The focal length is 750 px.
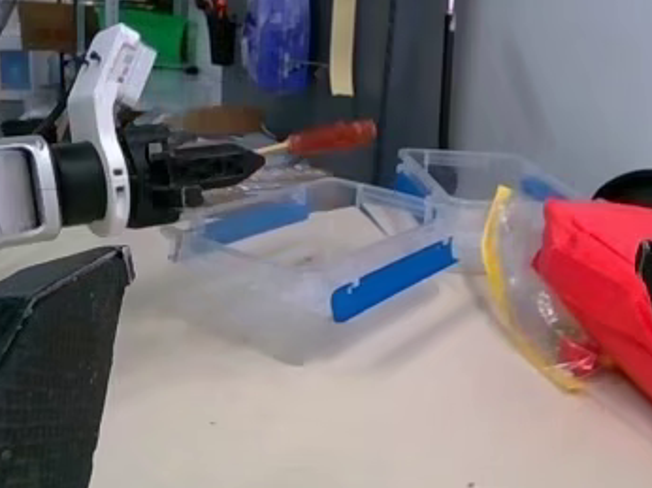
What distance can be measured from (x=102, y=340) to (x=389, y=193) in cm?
59.6

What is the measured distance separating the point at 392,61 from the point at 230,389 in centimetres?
82.2

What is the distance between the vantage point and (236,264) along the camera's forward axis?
0.474 metres

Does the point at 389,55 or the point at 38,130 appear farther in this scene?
the point at 389,55

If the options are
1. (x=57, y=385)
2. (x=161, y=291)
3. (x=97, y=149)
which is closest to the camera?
(x=57, y=385)

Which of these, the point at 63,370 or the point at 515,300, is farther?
the point at 515,300

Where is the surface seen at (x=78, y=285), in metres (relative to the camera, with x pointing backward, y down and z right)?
(-0.086, 0.005, -0.028)

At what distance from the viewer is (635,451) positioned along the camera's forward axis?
16.10 inches

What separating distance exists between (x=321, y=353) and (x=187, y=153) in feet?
0.512

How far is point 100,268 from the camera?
3.71 inches

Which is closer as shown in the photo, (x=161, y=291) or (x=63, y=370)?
(x=63, y=370)

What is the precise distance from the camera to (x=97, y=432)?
0.090 m

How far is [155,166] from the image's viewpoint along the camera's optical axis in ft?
1.534

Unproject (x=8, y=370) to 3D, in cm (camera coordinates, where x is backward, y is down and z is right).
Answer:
(-6.8, 1.1, -2.9)

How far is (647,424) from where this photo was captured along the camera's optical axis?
434 mm

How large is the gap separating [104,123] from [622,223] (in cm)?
35.4

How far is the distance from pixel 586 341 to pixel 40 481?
0.462 metres

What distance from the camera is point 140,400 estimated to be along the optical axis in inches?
16.62

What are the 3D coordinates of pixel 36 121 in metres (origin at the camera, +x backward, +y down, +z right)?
(-0.478, -0.079, -0.185)

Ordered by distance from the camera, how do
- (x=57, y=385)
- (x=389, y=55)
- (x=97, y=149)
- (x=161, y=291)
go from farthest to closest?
(x=389, y=55) > (x=161, y=291) > (x=97, y=149) > (x=57, y=385)

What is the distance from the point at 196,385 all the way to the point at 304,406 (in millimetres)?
65

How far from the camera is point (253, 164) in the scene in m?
0.519

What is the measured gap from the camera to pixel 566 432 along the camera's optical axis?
0.424 m
